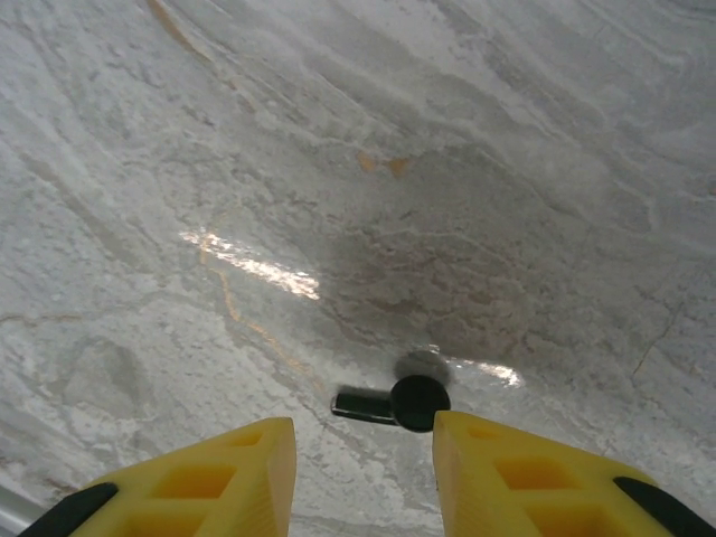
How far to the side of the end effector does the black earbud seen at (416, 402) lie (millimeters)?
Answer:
right: 13
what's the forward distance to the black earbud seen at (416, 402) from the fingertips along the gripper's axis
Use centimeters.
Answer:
1.5
